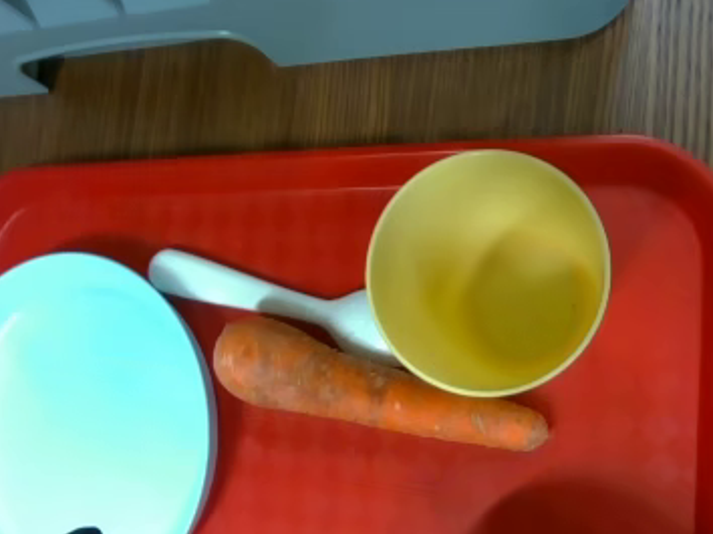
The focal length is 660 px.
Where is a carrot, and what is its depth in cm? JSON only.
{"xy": [284, 371], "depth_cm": 27.0}
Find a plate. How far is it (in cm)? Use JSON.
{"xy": [69, 406], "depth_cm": 34.2}
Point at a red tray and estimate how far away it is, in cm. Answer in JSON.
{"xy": [365, 518], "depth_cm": 29.3}
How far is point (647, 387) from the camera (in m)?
0.26
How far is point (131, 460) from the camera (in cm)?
32.8
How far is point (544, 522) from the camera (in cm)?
26.9
